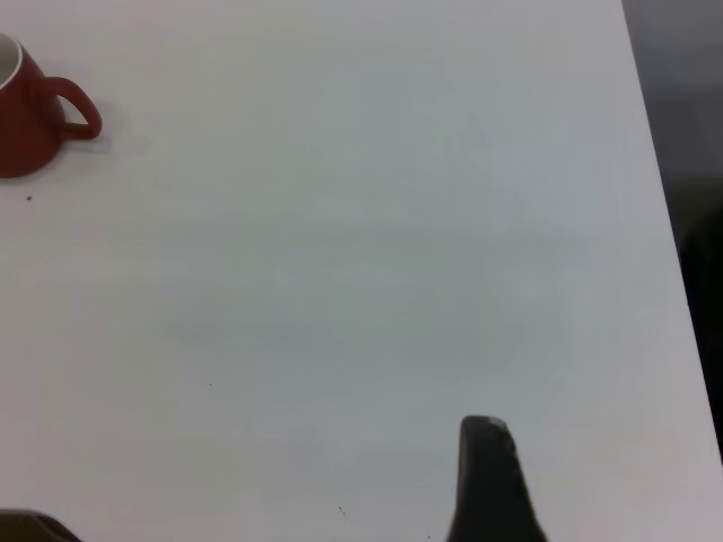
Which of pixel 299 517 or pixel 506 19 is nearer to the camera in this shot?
pixel 299 517

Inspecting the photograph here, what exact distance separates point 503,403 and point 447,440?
0.157 ft

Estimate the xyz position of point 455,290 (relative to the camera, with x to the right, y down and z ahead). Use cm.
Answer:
(7.6, 1.1, 51.9)

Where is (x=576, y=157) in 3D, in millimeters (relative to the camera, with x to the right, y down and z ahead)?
(186, -100, 580)

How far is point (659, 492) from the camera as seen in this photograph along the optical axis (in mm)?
449

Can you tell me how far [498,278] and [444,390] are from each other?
0.101 metres

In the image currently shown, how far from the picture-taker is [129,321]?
50.5 centimetres

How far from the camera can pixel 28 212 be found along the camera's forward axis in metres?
0.549

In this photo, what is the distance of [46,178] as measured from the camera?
565 mm

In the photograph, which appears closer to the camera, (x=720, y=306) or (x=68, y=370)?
(x=68, y=370)

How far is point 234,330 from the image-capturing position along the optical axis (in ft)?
1.647

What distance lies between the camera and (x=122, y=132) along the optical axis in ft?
1.933

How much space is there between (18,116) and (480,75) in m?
0.384

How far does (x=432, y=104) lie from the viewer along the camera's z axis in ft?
1.991

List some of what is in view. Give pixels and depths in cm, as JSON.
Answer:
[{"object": "red cup", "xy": [34, 113], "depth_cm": 52.8}]

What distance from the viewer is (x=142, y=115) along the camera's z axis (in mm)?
598

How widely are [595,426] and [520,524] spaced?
0.410 meters

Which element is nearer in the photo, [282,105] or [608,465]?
[608,465]
